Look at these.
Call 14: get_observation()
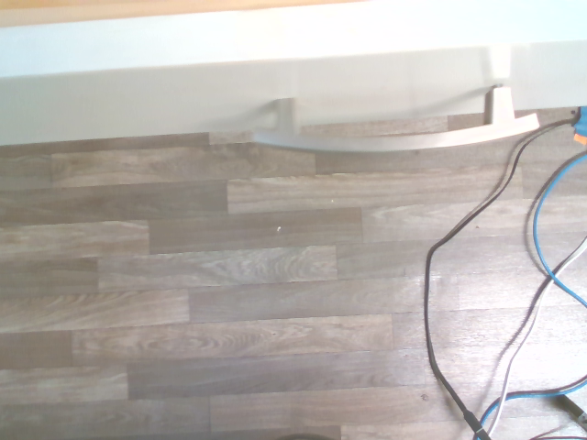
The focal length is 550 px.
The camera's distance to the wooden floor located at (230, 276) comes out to 1.019 m.
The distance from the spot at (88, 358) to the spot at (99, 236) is 0.224 m.
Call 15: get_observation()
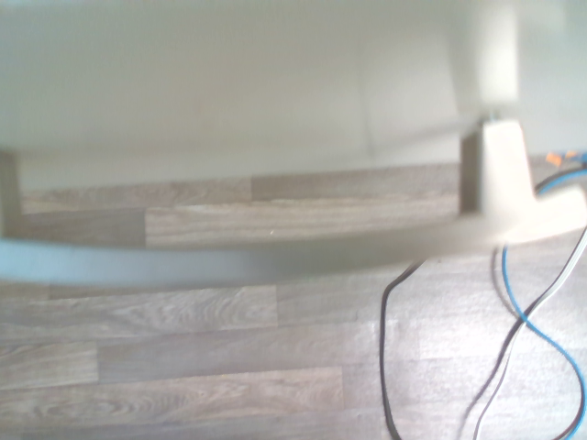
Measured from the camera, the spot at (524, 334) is 0.874 m away.
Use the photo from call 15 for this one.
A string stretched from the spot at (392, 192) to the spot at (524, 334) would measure 0.302 m.
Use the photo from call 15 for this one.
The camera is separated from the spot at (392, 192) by 0.872 m.
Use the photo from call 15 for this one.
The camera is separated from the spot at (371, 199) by 0.870 m.
